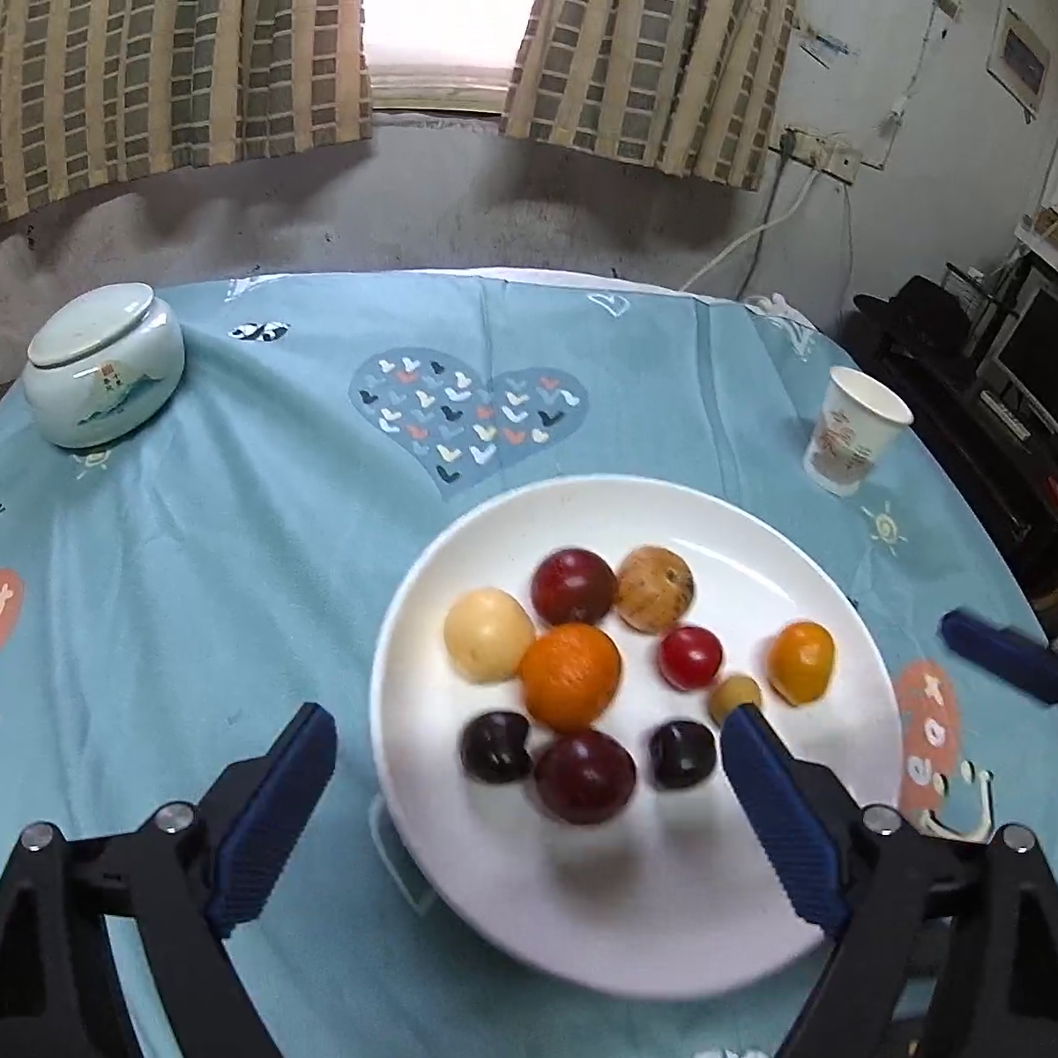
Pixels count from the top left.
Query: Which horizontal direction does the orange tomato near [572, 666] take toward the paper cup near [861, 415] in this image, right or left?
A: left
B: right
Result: B
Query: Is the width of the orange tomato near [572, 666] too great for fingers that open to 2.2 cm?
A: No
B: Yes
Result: B
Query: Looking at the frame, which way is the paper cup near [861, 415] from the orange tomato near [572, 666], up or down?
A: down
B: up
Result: B
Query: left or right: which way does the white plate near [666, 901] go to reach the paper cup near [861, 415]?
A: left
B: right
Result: B
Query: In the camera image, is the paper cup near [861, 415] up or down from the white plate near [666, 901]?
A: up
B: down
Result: A
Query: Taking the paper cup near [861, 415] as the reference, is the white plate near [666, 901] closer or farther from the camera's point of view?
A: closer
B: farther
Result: A
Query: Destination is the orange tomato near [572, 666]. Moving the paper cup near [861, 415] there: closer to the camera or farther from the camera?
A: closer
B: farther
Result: A
